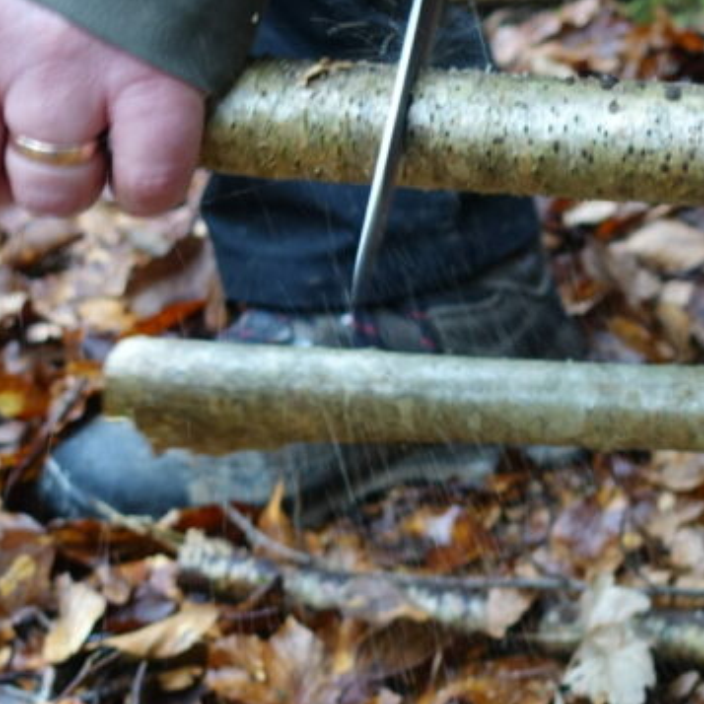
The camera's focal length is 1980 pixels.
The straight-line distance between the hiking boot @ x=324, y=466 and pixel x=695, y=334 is 0.211 m.
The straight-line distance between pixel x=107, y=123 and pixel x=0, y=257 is 0.542 m.
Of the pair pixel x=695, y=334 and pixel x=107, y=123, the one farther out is pixel x=695, y=334.
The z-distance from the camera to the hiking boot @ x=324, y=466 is 0.874 m.
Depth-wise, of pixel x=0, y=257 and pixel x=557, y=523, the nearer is pixel x=557, y=523.
